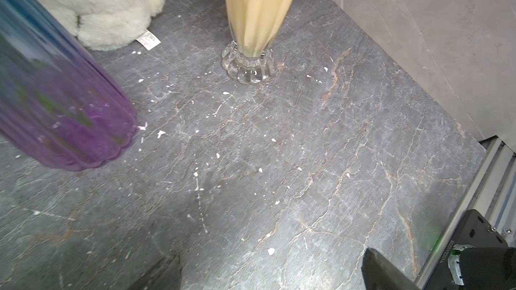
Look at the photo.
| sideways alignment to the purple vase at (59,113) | left 18.7 centimetres |
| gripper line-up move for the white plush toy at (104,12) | left 22.8 centimetres / up 12.4 centimetres |
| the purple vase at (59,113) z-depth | 17.4 centimetres |
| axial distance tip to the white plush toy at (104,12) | 25.9 centimetres |
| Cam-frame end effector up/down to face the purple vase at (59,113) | up |
